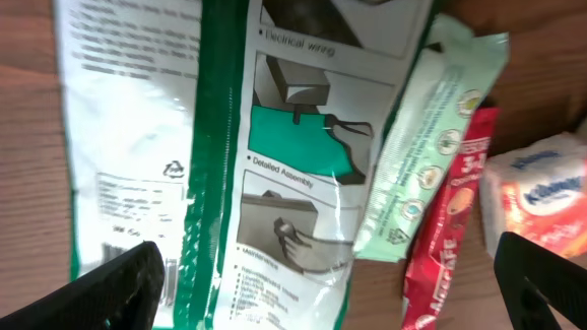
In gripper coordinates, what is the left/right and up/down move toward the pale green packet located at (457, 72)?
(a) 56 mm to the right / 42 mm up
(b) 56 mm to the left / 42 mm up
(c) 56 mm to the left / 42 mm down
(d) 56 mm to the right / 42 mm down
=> (a) 56 mm to the right / 42 mm up
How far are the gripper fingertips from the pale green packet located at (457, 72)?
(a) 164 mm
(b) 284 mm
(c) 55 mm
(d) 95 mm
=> (d) 95 mm
